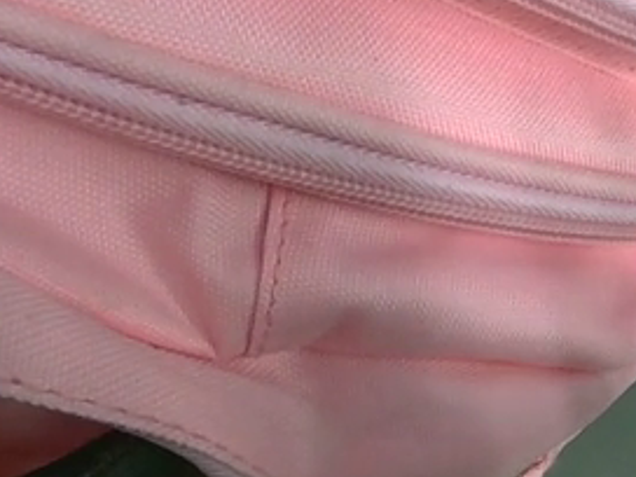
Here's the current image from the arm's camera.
Tell me the distance between the bag near (288, 12) and pixel (52, 232). No need to be exact.
The distance is about 33 millimeters.
How much is the distance from pixel (26, 188) to pixel (277, 199)? No need to be exact.
It comes to 25 millimeters.
How far does the camera sit from the bag near (288, 12)? No need to be exact.
The bag near (288, 12) sits about 97 millimeters away.
Measure the straight-line distance from pixel (47, 164) to pixel (475, 274). No need to be exact.
roughly 49 millimeters
What distance separates pixel (26, 188) from the camera? No need to be exact.
94 millimeters.
